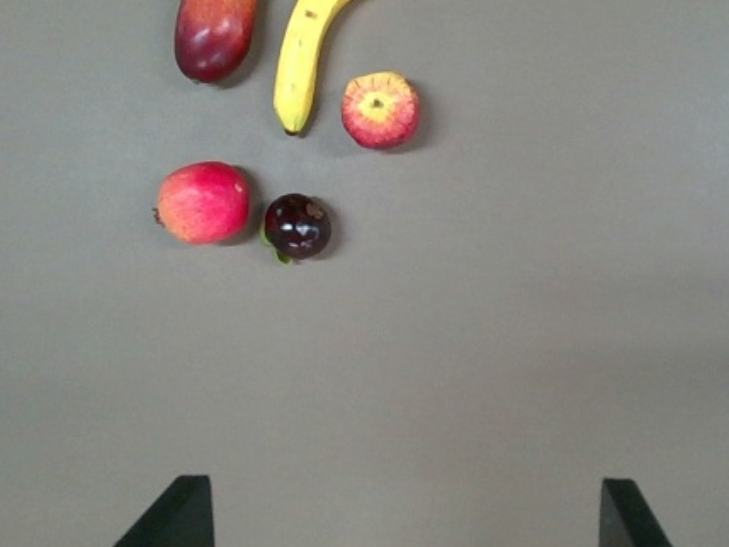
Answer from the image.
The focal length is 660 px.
[INFO] the apple sideways distance from gripper: left: 5 cm
[INFO] the apple forward separation from the fingertips along the approach axis: 42 cm
